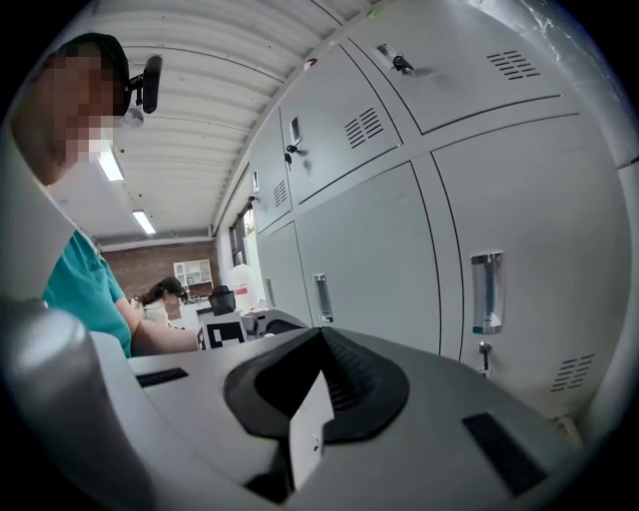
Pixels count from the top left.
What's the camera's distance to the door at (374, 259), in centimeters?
24.0 cm.

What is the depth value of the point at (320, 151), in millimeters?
296 mm.

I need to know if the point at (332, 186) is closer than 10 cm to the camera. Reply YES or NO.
NO.

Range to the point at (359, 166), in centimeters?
23.8 cm.

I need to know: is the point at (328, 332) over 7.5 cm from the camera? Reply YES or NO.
YES.

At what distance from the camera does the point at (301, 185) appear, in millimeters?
354 mm.

